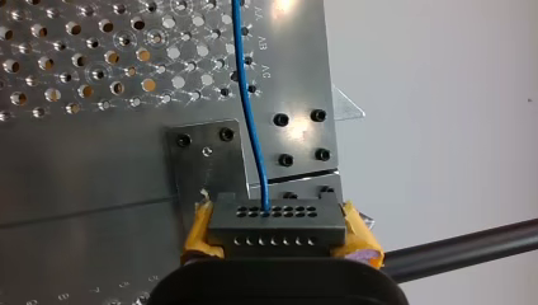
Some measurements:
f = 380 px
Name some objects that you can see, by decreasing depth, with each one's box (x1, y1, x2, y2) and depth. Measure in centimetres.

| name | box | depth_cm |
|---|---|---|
| black metal tube | [383, 220, 538, 283] | 35.8 |
| black bolt | [315, 149, 331, 161] | 29.0 |
| black bolt | [311, 109, 327, 122] | 28.9 |
| black bolt | [279, 154, 294, 168] | 28.8 |
| black bolt | [273, 113, 289, 127] | 28.4 |
| black bolt | [220, 127, 235, 142] | 27.1 |
| metal bracket plate | [166, 121, 249, 230] | 27.0 |
| black bolt | [176, 133, 192, 147] | 26.5 |

